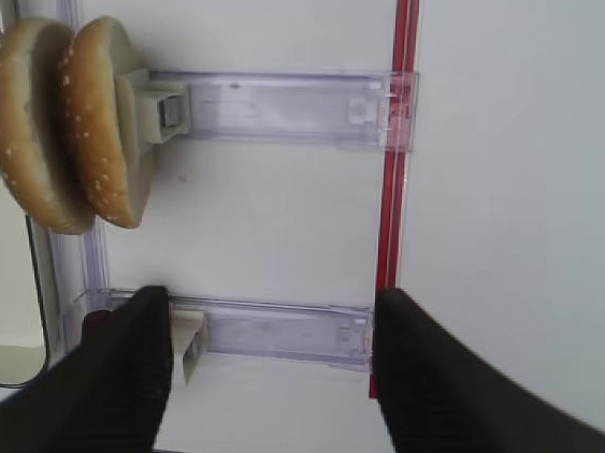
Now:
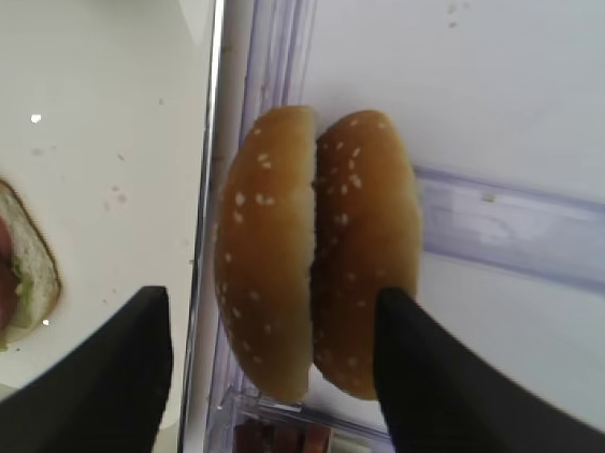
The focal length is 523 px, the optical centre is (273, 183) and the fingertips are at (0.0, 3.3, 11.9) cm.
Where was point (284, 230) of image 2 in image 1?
[7, 81]
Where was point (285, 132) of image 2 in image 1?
[16, 25]
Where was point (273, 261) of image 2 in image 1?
[2, 103]
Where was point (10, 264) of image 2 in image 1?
out of view
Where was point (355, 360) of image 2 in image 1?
[98, 182]
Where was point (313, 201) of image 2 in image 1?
[28, 62]
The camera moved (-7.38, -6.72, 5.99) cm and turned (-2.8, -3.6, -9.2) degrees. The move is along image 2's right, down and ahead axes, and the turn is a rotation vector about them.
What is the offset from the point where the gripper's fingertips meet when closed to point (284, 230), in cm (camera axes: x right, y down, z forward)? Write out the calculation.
Match in image 1: (7, 81)
Lens distortion: small
With the camera's turn undone = (7, 81) rotated by (2.8, 3.6, 9.2) degrees = (65, 19)
Disparity in x = 65 - 284 = -219 px
Pixels from centre = 65 - 273 = -208 px
Depth = (focal length · move right - pixels from centre · move ahead) / disparity = (523 · (-7.38) - (-208) · 5.99) / (-219) = (-3859.74 - (-1245.92)) / (-219) = -2613.82 / (-219) = 11.9 cm
Right of the camera = (x - centre x) · depth / focal length = (284 - 273) · 11.9 / 523 = 0.3 cm
Down from the camera = (y - centre y) · depth / focal length = (230 - 183) · 11.9 / 523 = 1.1 cm
From the fingertips = (right, down, depth) - fingertips = (0.3, 1.1, 11.9) - (0.0, 3.3, 11.9) = (0.3, -2.2, 0.0) cm
Would the fingertips close on that exact spot? no
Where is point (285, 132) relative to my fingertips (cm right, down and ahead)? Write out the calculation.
Match in image 1: (16, 25)
Lens distortion: small
With the camera's turn undone = (16, 25) rotated by (2.8, 3.6, 9.2) degrees = (81, -35)
Disparity in x = 81 - 285 = -204 px
Pixels from centre = 81 - 273 = -192 px
Depth = (focal length · move right - pixels from centre · move ahead) / disparity = (523 · (-7.38) - (-192) · 5.99) / (-204) = (-3859.74 - (-1150.08)) / (-204) = -2709.66 / (-204) = 13.3 cm
Right of the camera = (x - centre x) · depth / focal length = (285 - 273) · 13.3 / 523 = 0.3 cm
Down from the camera = (y - centre y) · depth / focal length = (132 - 183) · 13.3 / 523 = -1.3 cm
From the fingertips = (right, down, depth) - fingertips = (0.3, -1.3, 13.3) - (0.0, 3.3, 11.9) = (0.3, -4.6, 1.4) cm
Would the fingertips close on that exact spot? no
